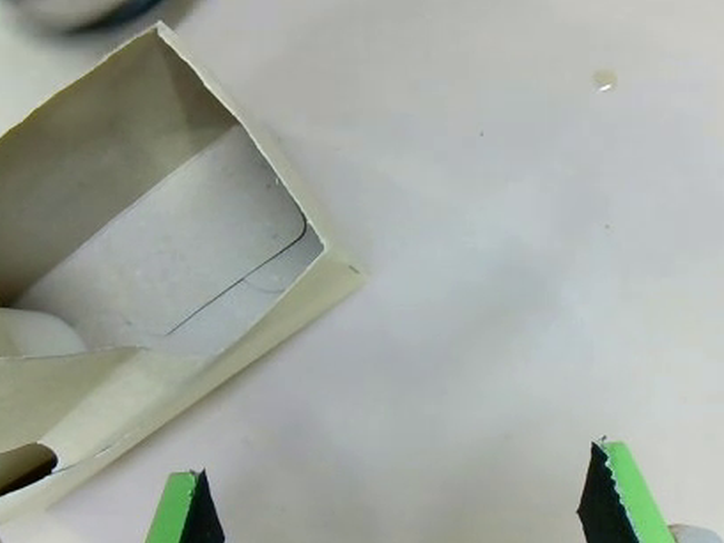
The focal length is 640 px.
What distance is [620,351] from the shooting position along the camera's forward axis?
0.741 ft

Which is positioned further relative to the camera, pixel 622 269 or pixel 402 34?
pixel 402 34

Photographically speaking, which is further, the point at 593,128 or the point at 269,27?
the point at 269,27

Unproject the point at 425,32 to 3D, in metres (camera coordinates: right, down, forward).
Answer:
(0.026, -0.100, 0.255)

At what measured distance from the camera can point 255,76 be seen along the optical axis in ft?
0.864

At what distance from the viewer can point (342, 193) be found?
25.0 cm

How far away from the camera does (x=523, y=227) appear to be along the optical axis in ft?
0.780

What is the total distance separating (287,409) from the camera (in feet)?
0.793

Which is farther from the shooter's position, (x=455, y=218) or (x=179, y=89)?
(x=455, y=218)

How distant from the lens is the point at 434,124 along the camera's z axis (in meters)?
0.249

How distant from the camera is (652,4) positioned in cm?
24.2

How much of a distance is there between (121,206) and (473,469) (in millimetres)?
178

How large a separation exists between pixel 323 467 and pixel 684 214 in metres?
0.171

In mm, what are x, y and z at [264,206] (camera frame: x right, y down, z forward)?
(-39, -26, 254)

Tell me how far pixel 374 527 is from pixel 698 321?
148mm

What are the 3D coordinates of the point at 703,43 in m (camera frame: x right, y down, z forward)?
(0.145, -0.100, 0.236)

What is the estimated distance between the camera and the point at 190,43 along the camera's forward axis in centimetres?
27.1

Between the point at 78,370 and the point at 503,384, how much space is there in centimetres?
14.8

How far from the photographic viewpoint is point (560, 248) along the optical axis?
0.770 feet

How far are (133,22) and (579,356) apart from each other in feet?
0.812
